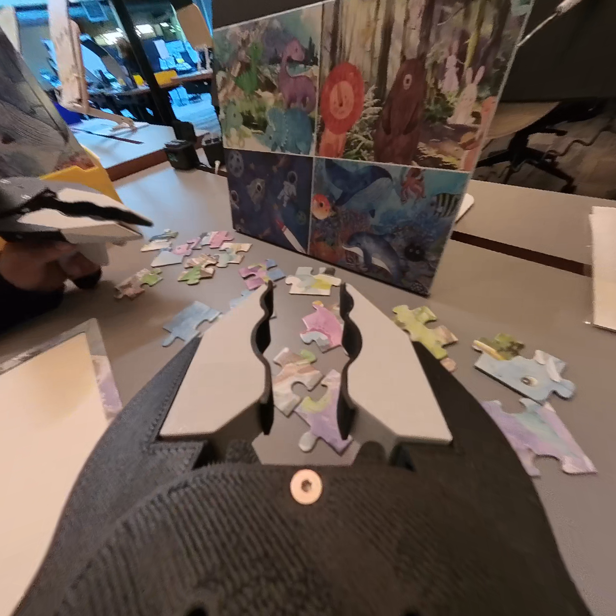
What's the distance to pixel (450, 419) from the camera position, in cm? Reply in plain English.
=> Pixel (450, 419) is at a depth of 6.6 cm.
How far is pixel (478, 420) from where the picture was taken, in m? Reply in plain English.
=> Pixel (478, 420) has a depth from the camera of 0.066 m.
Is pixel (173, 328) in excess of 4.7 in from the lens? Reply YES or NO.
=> YES
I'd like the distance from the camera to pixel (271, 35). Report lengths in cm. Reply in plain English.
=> The estimated depth of pixel (271, 35) from the camera is 24.9 cm.
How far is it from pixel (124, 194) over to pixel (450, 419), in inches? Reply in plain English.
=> Pixel (124, 194) and pixel (450, 419) sit about 29.8 in from each other.
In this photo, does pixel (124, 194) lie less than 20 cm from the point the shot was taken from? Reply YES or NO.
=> NO
